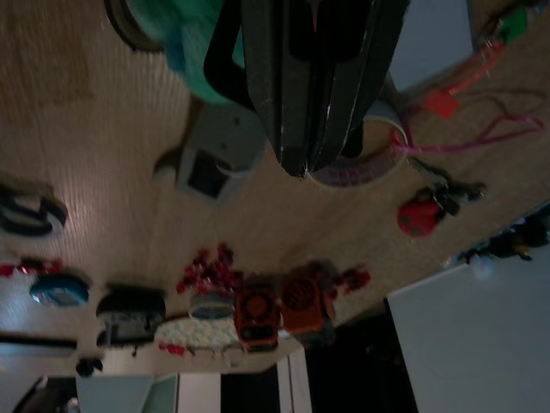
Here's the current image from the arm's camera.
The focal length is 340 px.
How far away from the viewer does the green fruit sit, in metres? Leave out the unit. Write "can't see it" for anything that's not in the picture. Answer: can't see it
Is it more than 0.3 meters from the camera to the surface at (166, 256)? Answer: yes
